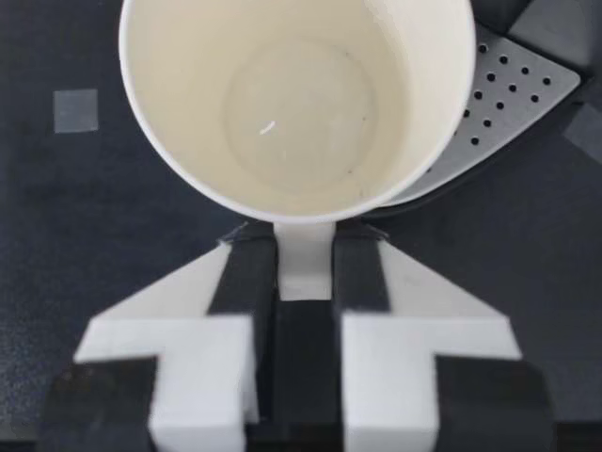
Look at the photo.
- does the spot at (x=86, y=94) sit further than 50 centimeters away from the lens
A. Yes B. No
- B. No
